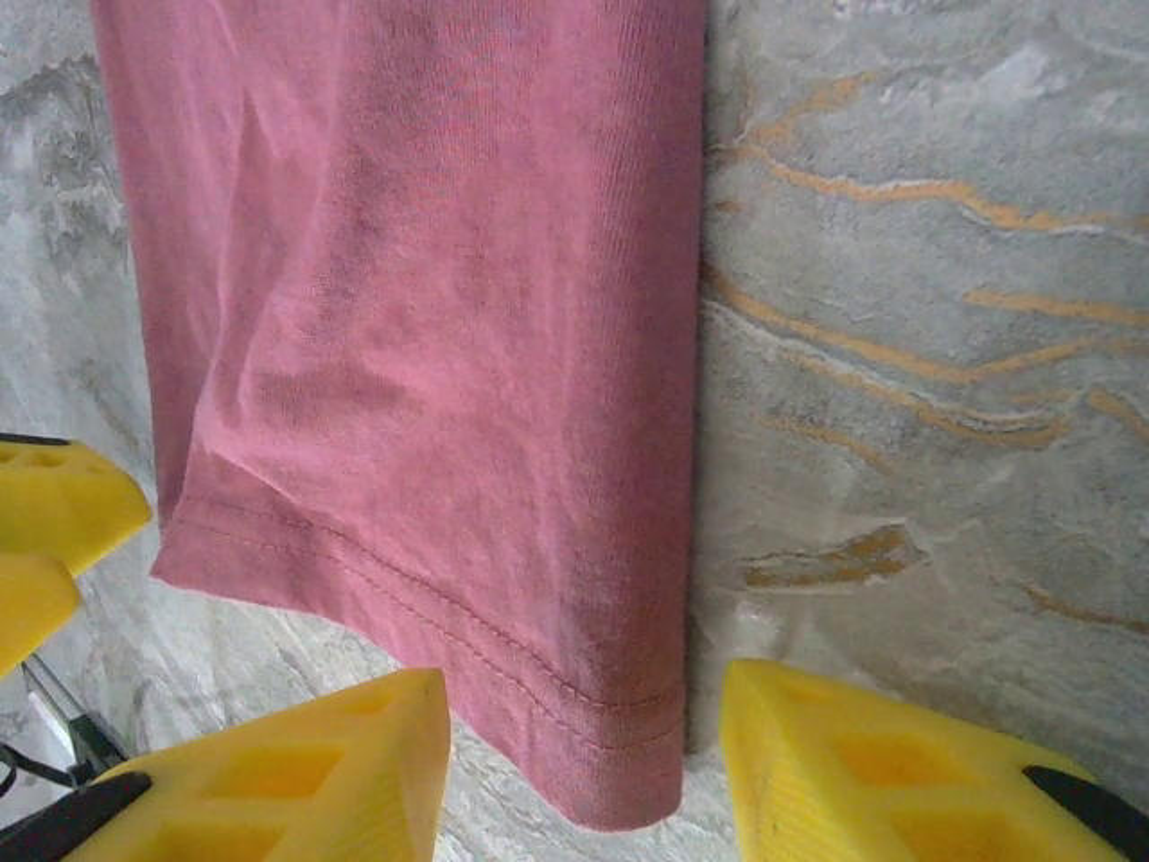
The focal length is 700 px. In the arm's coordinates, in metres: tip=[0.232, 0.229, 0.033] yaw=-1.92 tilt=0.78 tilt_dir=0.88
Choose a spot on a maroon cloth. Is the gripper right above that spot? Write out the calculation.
Maroon cloth: pixel (417, 214)
Where the gripper would land: (611, 680)
Gap right in the picture ≈ -0.040 m
Gap up in the picture ≈ 0.065 m
Picture right, in the arm's axes = (cos(yaw), sin(yaw)) = (cos(-1.92), sin(-1.92)) = (-0.342, -0.940)
Picture up, in the arm's axes = (-sin(yaw), cos(yaw)) = (0.940, -0.342)
Move = gap right × picture right + gap up × picture up = -0.040 × (-0.342, -0.940) + 0.065 × (0.940, -0.342) = (0.075, 0.015) m
Target = tip + move = (0.232, 0.229) + (0.075, 0.015) = (0.307, 0.244) m
Length of the move = √(0.075² + 0.015²) = 0.076 m
Lined up (within 0.02 m)? 0.076 ≥ 0.02, so no
